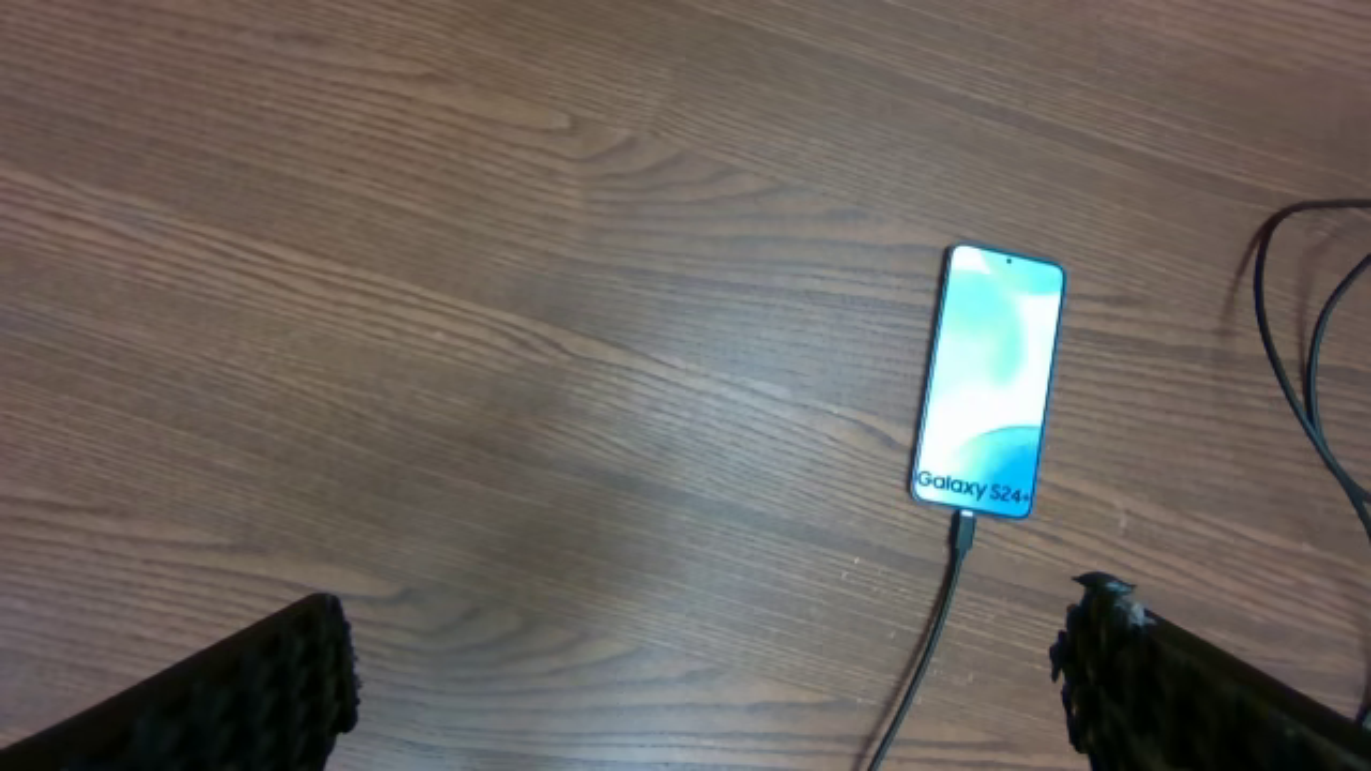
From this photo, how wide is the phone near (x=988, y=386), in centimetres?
7
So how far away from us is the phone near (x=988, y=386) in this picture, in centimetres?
41
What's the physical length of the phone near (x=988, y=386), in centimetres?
16
